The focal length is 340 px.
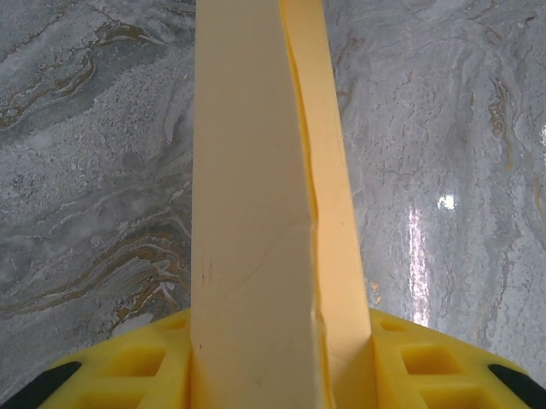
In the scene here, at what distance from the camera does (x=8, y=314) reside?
6.39 inches

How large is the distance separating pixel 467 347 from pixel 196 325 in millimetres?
57

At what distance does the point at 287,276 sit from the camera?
0.232 feet

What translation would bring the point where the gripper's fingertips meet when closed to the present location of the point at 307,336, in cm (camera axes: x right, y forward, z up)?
(0.5, -2.7, 0.9)

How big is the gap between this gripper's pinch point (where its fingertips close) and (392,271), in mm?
113

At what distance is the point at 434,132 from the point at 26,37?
28.1cm

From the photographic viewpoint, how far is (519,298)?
0.187 m

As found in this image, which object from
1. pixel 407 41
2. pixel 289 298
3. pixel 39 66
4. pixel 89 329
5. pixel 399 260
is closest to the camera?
pixel 289 298

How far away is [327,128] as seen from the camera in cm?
8.8

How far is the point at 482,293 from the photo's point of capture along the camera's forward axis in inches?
7.33

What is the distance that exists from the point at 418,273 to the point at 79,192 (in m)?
0.196

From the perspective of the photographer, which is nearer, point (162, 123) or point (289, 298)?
point (289, 298)

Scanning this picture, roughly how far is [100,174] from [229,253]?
15.1 cm

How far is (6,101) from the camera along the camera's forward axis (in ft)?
0.670

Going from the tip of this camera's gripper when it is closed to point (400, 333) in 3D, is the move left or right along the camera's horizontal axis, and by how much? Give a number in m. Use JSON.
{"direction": "right", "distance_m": 0.027}

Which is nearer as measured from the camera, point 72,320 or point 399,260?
point 72,320

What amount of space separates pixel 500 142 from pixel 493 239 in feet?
0.235

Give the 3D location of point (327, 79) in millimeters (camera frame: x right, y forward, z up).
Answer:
(14, 94, 35)

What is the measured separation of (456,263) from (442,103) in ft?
0.372

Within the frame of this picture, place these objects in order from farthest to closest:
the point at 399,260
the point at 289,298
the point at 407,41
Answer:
1. the point at 407,41
2. the point at 399,260
3. the point at 289,298

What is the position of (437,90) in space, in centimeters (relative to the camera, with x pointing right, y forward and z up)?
(11.4, 23.6, 8.1)

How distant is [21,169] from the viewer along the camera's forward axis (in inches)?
7.46

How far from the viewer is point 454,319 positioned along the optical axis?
180 mm

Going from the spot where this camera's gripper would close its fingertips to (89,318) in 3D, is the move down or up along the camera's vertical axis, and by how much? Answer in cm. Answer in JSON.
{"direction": "down", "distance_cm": 2.1}

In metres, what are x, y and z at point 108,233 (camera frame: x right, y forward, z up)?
(-0.091, 0.181, -0.016)

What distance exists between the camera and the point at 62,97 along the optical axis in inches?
8.21

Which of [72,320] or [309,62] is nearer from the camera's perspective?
[309,62]
